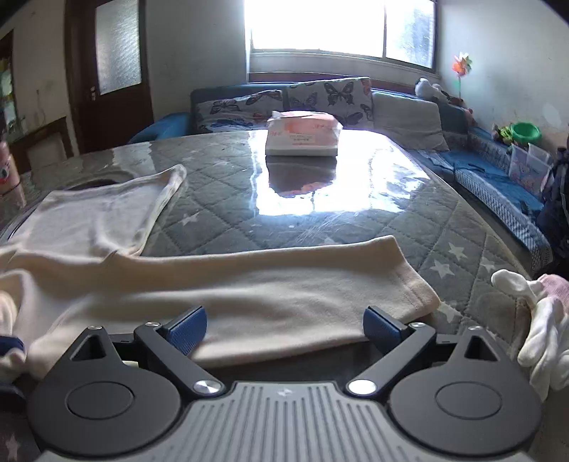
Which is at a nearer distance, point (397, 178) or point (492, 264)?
point (492, 264)

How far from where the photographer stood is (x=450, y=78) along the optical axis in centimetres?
195.0

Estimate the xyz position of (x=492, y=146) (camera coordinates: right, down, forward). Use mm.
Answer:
(1593, -771, 1454)

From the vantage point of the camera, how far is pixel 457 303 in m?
0.168

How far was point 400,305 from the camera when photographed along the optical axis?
16.0cm

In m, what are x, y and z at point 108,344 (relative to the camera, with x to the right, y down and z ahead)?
(-0.057, 0.032, 0.067)

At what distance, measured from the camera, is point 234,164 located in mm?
383

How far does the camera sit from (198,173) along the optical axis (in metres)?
0.363

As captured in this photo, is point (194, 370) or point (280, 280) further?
point (280, 280)

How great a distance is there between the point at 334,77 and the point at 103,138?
2207mm

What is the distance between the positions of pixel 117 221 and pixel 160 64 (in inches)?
79.63

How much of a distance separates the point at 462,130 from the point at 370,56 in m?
1.240

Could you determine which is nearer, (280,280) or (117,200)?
(280,280)

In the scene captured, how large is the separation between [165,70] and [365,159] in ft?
6.460

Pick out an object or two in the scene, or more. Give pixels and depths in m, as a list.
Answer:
- sofa (454, 118): 1.717 m
- quilted tabletop (285, 199): 0.292 m
- tissue pack (302, 137): 0.389 m
- folded sleeve (277, 302): 0.150 m

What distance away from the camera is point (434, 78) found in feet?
7.082

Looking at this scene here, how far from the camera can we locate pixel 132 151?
50.0 cm

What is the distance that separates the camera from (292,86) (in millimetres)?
1576
